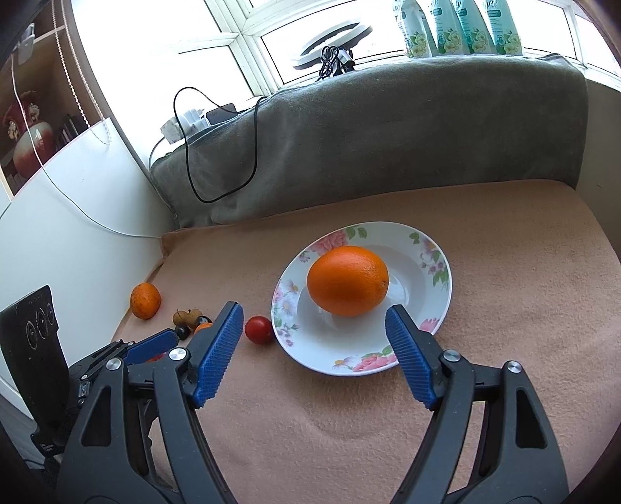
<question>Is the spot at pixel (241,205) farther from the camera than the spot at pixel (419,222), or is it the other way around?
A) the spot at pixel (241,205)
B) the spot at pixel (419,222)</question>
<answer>A</answer>
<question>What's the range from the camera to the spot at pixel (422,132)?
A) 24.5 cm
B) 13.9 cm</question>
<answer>A</answer>
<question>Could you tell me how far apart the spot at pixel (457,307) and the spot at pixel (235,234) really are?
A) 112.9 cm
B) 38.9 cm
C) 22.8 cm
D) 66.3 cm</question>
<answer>B</answer>
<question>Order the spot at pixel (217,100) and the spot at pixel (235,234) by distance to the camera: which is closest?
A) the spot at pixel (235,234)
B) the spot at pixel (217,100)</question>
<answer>A</answer>
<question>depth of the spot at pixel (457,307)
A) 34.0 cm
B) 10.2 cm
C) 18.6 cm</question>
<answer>C</answer>
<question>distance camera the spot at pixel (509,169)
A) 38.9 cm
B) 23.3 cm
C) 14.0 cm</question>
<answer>B</answer>
